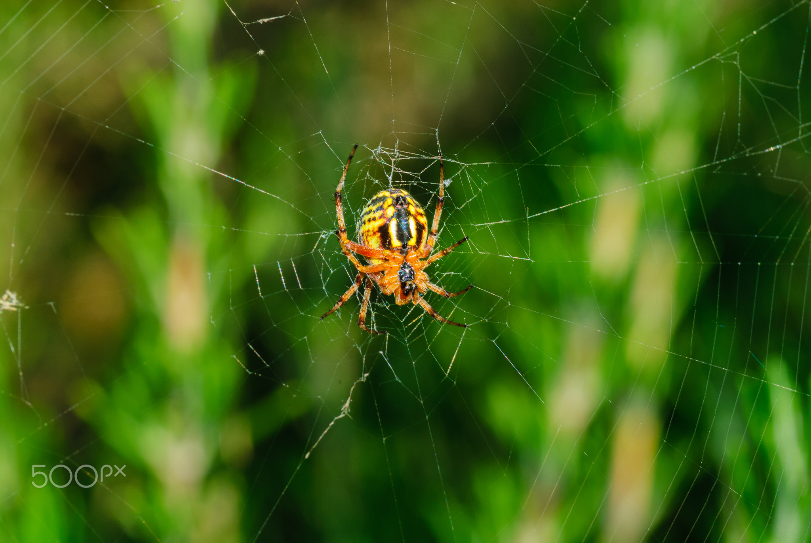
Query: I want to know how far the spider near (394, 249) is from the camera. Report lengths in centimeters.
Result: Around 6.9 cm
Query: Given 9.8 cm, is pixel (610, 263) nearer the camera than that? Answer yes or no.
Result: Yes
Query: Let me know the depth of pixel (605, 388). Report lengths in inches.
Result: Around 1.6 in
